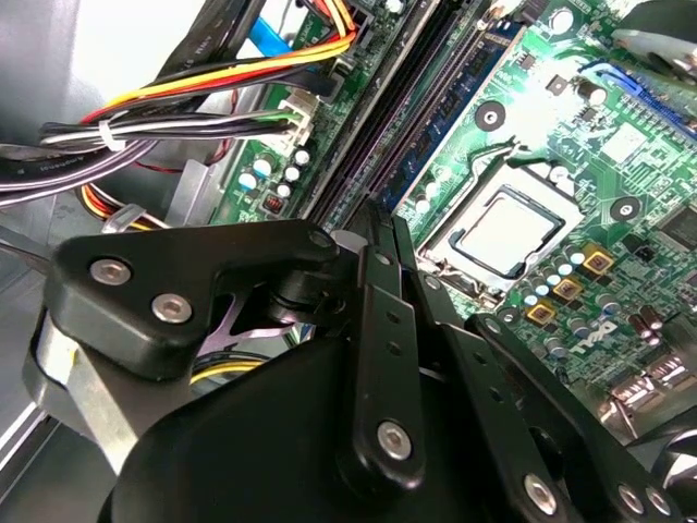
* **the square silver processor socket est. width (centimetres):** 5.8
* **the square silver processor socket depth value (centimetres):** 18.9
